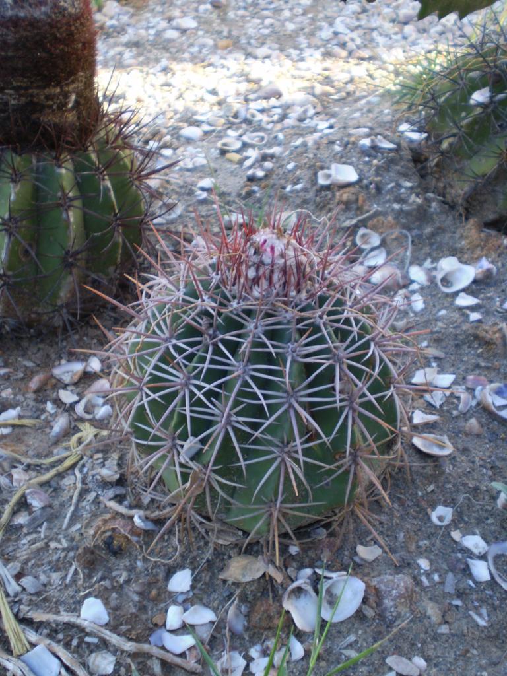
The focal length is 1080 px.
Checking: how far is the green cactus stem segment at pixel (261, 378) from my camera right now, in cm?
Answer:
56.0
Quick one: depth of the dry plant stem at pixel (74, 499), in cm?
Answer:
65.7
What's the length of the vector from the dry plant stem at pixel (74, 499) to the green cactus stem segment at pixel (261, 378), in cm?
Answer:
16.8
